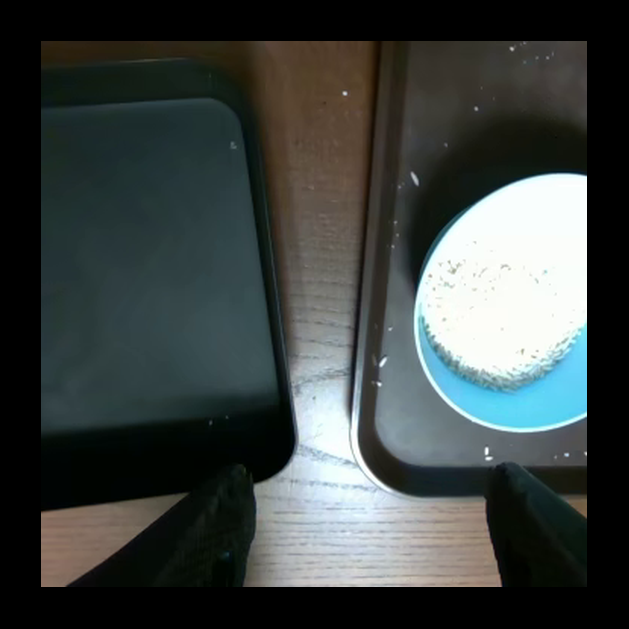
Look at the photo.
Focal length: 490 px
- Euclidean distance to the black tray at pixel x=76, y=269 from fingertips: 0.202 meters
